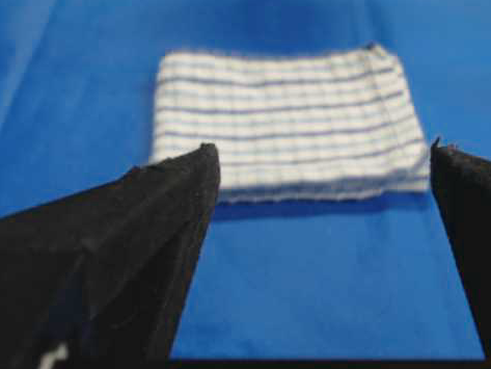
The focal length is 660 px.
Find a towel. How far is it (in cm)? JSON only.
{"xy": [312, 128], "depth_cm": 46.1}
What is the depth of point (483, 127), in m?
0.483
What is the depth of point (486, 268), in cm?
12.9
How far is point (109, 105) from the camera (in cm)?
48.1
